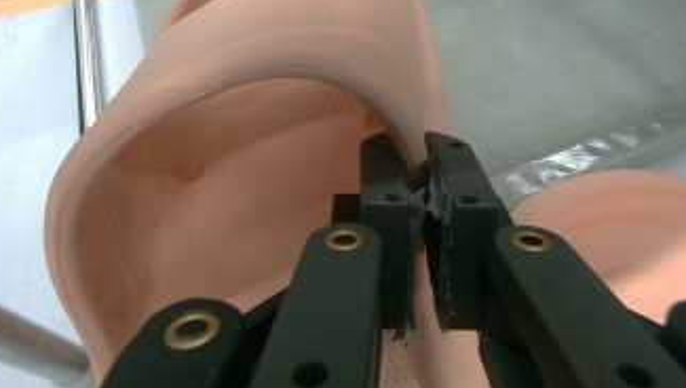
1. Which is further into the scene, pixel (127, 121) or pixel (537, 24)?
Pixel (537, 24).
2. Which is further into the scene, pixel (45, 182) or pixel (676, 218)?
Pixel (45, 182).
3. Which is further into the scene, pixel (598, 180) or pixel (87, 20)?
Pixel (87, 20).
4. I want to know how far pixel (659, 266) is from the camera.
5.5 in.
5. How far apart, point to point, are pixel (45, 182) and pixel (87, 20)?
4.5 in.
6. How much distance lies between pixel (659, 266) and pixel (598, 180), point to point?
1.5 in.
